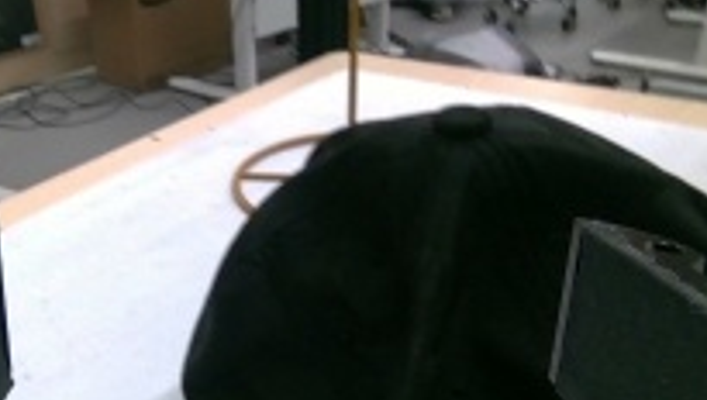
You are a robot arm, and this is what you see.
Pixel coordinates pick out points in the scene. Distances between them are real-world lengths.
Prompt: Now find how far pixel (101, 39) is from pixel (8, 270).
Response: 2.49 m

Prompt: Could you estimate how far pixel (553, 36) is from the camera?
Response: 3.19 m

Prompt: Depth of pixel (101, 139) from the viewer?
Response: 2.23 m

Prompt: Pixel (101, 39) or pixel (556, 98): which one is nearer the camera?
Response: pixel (556, 98)

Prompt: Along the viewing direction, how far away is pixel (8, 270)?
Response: 0.40 m

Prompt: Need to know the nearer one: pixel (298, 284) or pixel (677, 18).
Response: pixel (298, 284)

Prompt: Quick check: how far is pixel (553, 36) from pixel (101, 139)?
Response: 1.88 m

